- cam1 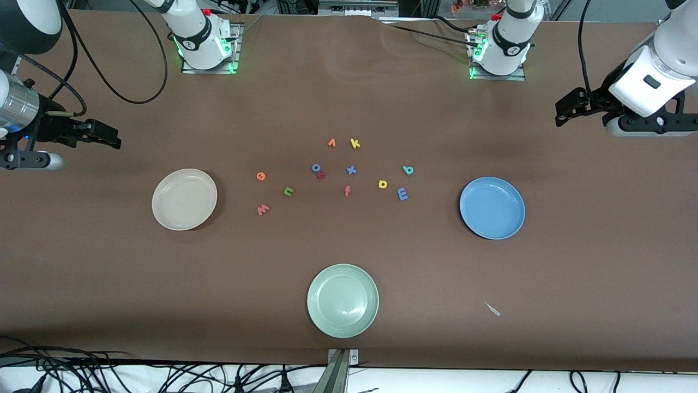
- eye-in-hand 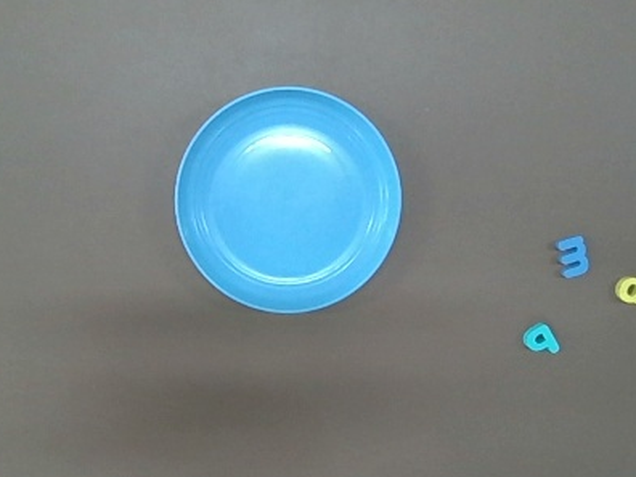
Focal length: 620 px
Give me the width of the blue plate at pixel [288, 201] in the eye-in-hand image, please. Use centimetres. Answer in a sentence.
The span of the blue plate at pixel [288, 201] in the eye-in-hand image from edge to edge is 19.8 cm.
